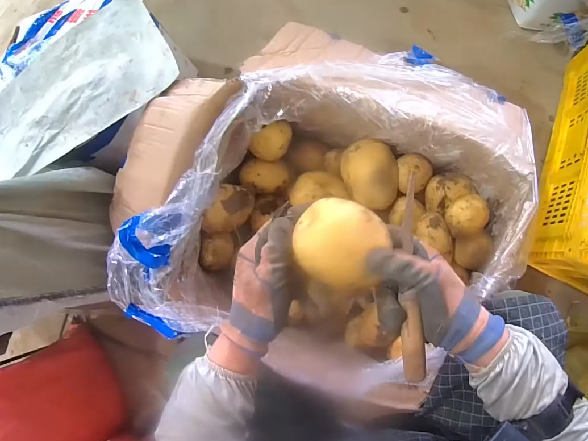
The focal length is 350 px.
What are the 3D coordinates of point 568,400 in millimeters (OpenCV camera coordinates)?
(267, 177, 232)

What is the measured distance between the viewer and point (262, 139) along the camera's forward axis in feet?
1.86

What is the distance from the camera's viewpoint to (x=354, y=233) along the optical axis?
0.29 meters

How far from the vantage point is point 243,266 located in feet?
1.09

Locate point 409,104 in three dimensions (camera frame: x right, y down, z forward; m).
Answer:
(0.148, -0.157, 0.430)

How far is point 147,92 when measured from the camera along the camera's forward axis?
53.5 centimetres

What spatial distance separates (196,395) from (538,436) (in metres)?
0.35

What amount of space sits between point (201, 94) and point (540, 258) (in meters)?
0.69

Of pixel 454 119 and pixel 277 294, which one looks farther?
pixel 454 119

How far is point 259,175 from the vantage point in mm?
593

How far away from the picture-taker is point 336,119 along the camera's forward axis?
1.686 ft

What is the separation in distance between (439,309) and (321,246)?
0.385ft

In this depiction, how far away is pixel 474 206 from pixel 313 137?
0.34 metres

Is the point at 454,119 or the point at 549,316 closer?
the point at 549,316

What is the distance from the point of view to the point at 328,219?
0.980 feet

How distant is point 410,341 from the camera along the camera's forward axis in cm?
31.9

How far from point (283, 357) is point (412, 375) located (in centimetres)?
19.7

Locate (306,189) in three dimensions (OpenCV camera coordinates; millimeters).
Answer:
(21, -51, 574)

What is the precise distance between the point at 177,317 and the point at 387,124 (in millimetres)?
388

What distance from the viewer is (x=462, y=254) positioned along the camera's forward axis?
1.575 feet
